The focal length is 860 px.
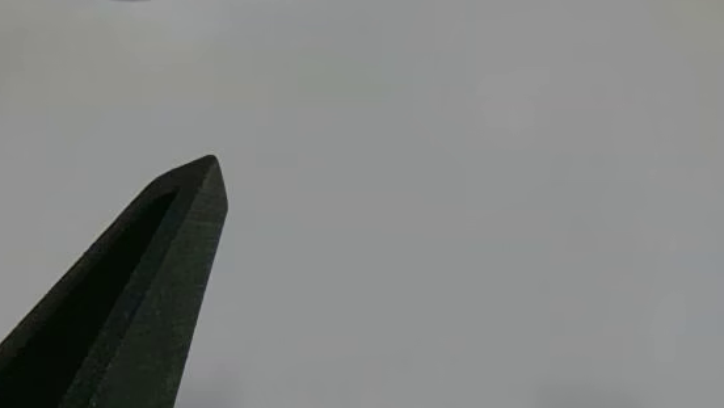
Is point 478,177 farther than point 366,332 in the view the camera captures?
Yes

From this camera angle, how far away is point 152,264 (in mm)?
106

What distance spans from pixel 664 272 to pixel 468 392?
0.253 feet

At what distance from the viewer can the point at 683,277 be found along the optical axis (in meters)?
0.247

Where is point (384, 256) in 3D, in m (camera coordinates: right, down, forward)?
(0.007, 0.016, 0.254)

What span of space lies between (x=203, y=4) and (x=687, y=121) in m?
0.204

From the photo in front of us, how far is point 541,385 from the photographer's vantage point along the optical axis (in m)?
0.217

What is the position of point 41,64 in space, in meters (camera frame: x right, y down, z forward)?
(-0.117, -0.051, 0.334)

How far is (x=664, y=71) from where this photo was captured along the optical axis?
336 millimetres

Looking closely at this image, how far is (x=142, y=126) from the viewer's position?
0.304 meters

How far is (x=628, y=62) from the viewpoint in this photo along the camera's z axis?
1.120 ft

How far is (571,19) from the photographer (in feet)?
1.205

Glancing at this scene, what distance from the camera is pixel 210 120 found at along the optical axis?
0.307 metres

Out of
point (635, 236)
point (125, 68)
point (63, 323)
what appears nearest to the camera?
point (63, 323)

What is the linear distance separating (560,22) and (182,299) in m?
0.288

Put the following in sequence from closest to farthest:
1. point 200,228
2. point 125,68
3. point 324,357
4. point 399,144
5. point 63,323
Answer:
point 63,323, point 200,228, point 324,357, point 399,144, point 125,68

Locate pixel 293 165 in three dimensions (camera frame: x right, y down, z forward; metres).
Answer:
(-0.022, -0.012, 0.288)

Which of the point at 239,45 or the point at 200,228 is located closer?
the point at 200,228

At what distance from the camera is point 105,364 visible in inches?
3.57

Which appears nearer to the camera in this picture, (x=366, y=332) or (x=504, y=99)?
(x=366, y=332)

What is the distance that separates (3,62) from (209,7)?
8.2 centimetres

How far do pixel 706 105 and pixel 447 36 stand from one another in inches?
4.27

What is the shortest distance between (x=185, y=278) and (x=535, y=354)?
0.132 meters
